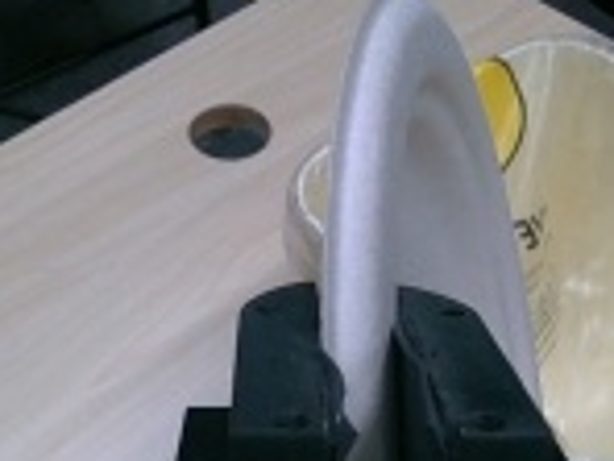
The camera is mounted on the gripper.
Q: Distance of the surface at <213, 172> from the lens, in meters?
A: About 0.531m from the camera.
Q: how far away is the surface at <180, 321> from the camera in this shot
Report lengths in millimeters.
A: The camera is 457mm from the surface at <180, 321>.
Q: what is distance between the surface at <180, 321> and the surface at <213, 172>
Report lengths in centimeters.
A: That's roughly 11.0cm.
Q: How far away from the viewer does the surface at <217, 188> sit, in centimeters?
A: It's roughly 52.3cm from the lens.
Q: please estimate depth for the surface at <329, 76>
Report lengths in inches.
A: It's 23.5in away.
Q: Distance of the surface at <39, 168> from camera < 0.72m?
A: yes
